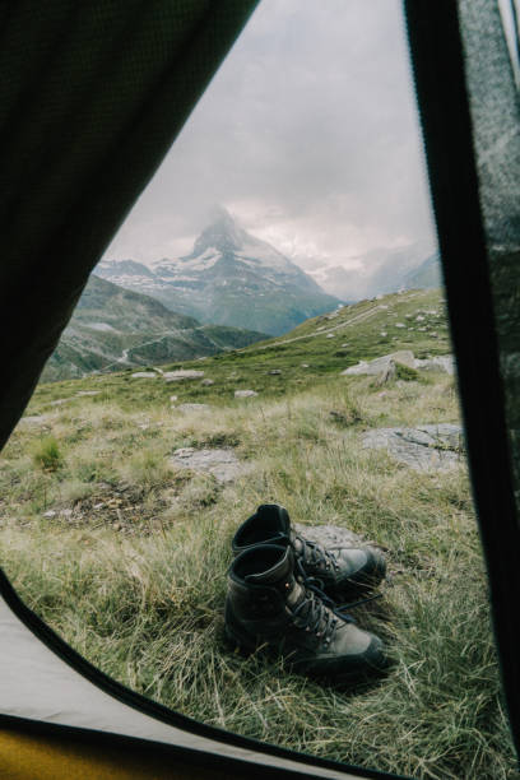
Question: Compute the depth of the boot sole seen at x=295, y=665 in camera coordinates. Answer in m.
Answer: Somewhere near 0.767 m.

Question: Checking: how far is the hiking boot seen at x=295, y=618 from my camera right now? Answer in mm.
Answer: Roughly 773 mm.

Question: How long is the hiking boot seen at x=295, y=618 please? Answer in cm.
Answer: 30.6 cm end to end.

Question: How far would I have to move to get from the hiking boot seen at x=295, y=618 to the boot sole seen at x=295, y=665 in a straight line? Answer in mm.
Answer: Roughly 79 mm in a straight line.

